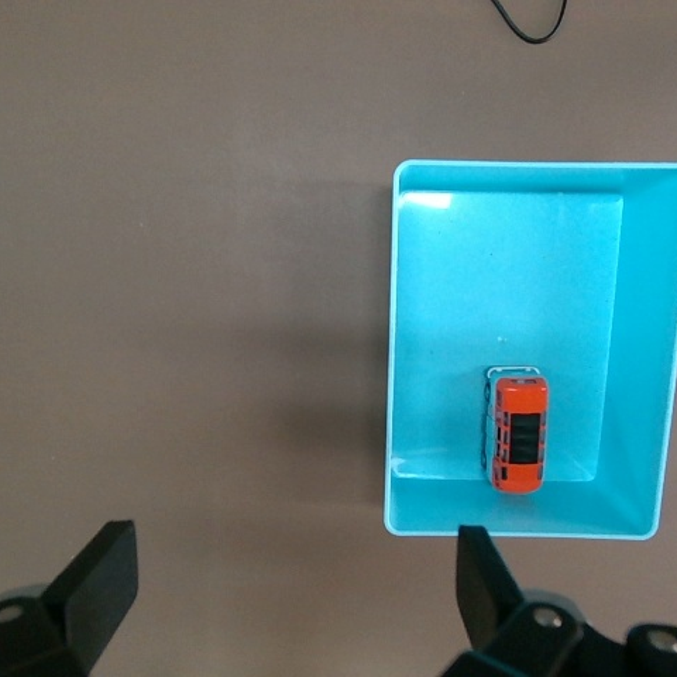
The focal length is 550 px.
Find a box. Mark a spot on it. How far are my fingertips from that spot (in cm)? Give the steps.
Where the fingertips would meet: pixel (301, 539), depth ≈ 16.4 cm
Box: pixel (549, 267), depth ≈ 53.7 cm
Ahead = object depth − fingertip depth = 53.7 − 16.4 = 37.3 cm
Right of the fingertips ≈ 22.0 cm
Down from the fingertips ≈ -13.2 cm
Total distance = √(ahead² + right² + down²) = √(37.3² + 22.0² + (-13.2)²) = 45.3 cm
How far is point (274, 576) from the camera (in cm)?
59.5
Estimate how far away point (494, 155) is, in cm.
52.3
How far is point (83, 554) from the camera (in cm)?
12.9
